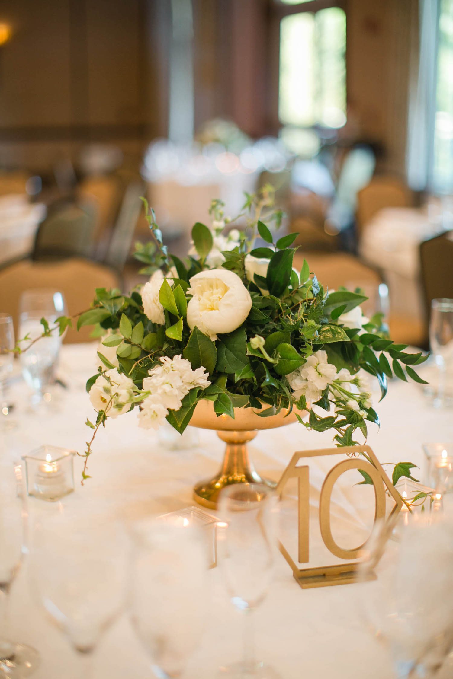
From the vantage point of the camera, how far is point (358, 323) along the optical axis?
1.01m

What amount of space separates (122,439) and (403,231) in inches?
126

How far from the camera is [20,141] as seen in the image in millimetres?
10453

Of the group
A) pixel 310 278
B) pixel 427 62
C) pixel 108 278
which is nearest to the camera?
pixel 310 278

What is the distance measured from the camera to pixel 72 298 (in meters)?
2.35

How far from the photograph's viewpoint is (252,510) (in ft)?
1.98

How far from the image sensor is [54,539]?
1.95 feet

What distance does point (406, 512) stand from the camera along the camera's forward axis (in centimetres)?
62

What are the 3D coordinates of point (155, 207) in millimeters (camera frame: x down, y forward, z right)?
(-1462, 7215, -786)

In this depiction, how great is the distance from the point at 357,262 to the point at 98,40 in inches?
382

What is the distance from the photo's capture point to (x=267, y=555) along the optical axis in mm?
595

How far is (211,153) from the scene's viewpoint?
7961 millimetres

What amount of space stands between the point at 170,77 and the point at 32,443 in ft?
34.6

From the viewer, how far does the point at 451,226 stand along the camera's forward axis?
423 centimetres

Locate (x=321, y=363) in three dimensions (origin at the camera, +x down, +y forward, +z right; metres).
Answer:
(0.03, 0.88, 0.13)

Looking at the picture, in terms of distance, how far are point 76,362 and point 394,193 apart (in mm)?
4336

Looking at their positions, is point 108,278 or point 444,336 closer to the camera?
point 444,336

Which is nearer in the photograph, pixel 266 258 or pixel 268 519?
pixel 268 519

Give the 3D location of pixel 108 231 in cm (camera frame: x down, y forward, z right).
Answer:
(-110, 667, -121)

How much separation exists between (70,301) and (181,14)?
9.78 m

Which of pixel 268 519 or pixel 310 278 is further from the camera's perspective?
pixel 310 278

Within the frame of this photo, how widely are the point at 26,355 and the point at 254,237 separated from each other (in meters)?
0.58

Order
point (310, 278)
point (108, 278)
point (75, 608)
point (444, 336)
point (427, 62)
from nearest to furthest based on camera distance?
point (75, 608) < point (310, 278) < point (444, 336) < point (108, 278) < point (427, 62)
